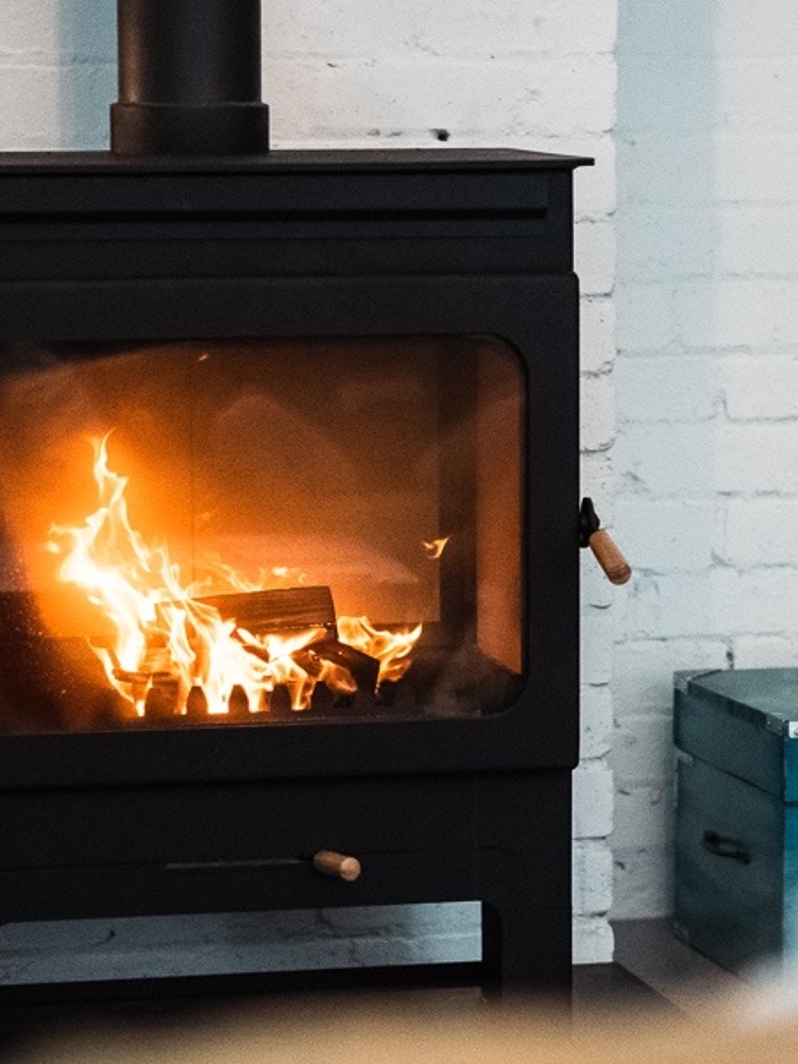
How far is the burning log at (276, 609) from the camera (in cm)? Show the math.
Endpoints: (199, 598), (332, 597)
True span ~ 13.7 cm
Span in pixels = sqrt((332 - 199)**2 + (598 - 597)**2) = 133 px
Focal length ~ 4890 px
Distance = focal length * true span / span in pixels = 4890 * 13.7 / 133 = 503.7 cm
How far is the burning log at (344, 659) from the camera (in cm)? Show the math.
Endpoints: (311, 642), (375, 693)
True span ~ 8.4 cm
Span in pixels = sqrt((375 - 311)**2 + (693 - 642)**2) = 82 px
Distance = focal length * true span / span in pixels = 4890 * 8.4 / 82 = 500.9 cm
